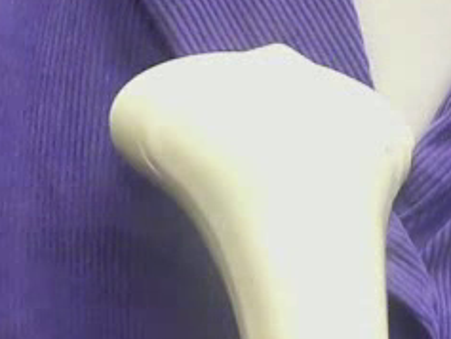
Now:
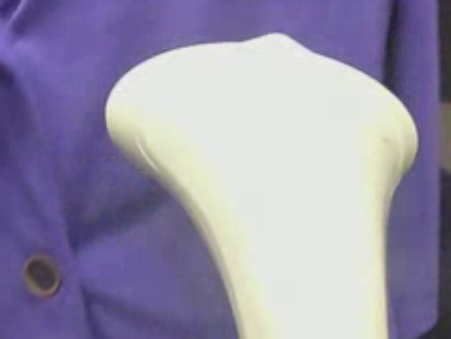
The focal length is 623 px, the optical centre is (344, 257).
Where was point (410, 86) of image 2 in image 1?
out of view
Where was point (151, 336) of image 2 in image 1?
out of view
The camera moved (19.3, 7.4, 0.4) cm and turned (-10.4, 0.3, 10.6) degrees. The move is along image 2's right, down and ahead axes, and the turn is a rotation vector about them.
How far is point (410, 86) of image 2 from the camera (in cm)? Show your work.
In image 1: out of view, so can't triangulate
Depth by eye ≈ 34.9 cm
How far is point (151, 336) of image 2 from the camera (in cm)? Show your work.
In image 1: out of view, so can't triangulate
Depth by eye ≈ 32.6 cm
